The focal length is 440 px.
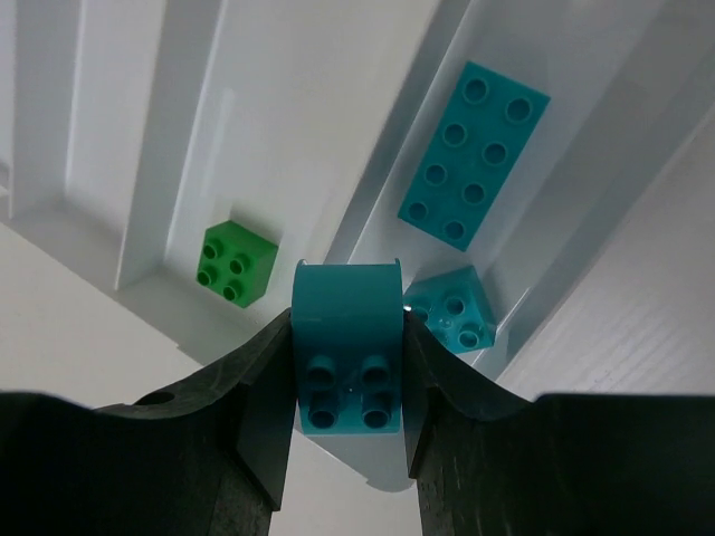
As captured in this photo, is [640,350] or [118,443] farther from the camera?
[640,350]

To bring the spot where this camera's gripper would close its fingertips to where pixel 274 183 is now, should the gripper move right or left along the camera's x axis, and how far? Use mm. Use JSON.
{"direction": "left", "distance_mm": 39}

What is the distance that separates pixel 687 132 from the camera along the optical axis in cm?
14.8

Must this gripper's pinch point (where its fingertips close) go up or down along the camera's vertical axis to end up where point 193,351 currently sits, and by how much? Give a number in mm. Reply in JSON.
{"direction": "down", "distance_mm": 25}

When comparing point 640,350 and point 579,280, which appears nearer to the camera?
point 579,280

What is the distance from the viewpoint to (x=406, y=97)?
16.6 centimetres

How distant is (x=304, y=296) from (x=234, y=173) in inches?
4.68

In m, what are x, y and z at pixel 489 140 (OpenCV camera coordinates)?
(0.044, -0.045, 0.156)

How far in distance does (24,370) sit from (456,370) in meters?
0.407

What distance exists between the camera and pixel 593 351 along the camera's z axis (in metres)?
0.190

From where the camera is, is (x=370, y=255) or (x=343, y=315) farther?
(x=370, y=255)

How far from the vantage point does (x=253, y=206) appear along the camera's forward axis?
222 millimetres

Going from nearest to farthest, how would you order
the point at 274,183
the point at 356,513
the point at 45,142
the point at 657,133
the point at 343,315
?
the point at 343,315 → the point at 657,133 → the point at 274,183 → the point at 45,142 → the point at 356,513

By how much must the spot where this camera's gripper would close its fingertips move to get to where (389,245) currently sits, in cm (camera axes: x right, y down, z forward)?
(1.6, -2.8, 5.3)

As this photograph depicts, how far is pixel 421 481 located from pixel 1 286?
378 millimetres

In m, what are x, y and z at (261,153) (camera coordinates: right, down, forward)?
(-0.051, -0.053, 0.210)

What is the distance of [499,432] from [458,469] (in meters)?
0.011

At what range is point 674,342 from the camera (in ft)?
0.583

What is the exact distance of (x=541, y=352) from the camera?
0.199 metres

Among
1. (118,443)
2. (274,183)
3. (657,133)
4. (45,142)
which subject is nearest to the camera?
(118,443)

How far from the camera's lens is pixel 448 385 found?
8.4 cm

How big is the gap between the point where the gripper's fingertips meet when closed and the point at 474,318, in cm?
6.0

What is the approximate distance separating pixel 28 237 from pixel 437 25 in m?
0.244

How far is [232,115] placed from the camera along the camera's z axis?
0.686 ft

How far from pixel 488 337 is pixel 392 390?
6.5 centimetres

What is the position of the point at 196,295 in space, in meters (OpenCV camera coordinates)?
(-0.098, 0.018, 0.251)

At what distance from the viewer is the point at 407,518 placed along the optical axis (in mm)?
263
